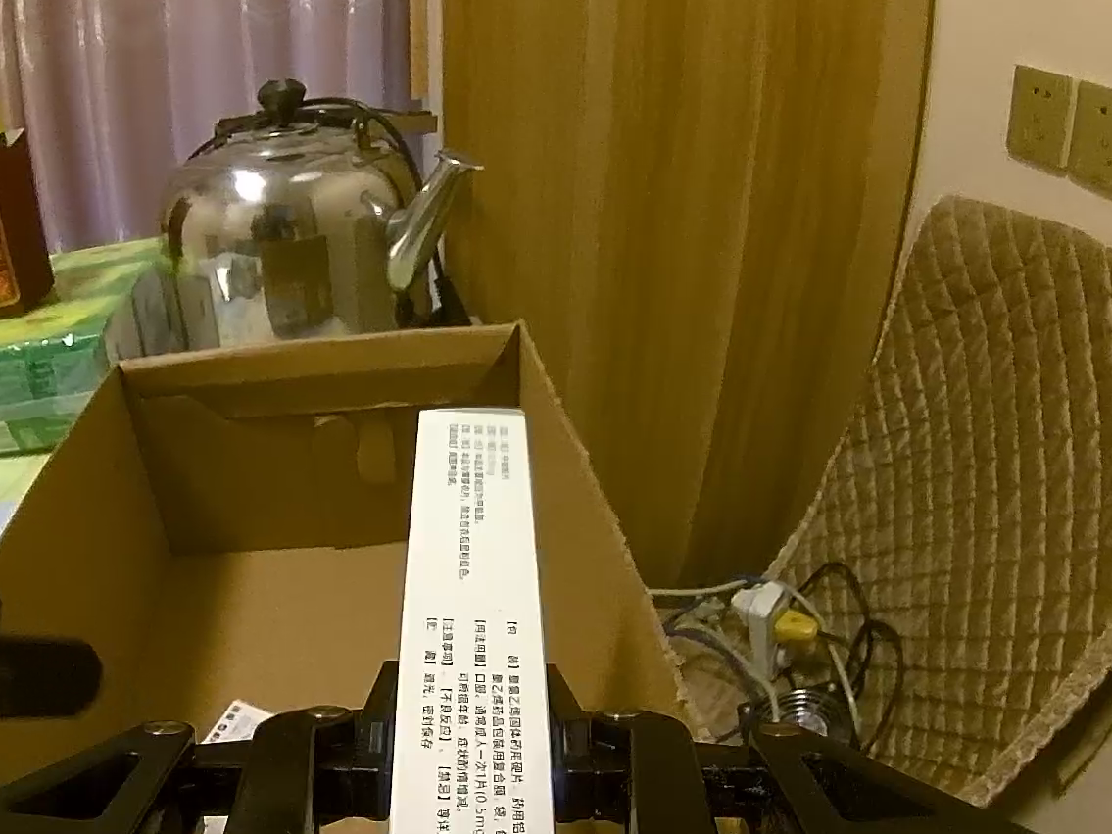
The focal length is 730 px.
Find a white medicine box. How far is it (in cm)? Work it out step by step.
Location: (470, 611)
Opposite edges: (400, 646), (545, 646)
Apparent size = 545 - 400 = 145 px
Physical size ≈ 2.2 cm
Depth = focal length * physical size / apparent size = 730 * 2.2 / 145 = 11.1 cm
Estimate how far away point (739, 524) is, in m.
0.912
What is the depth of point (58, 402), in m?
0.489
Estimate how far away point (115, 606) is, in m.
0.323
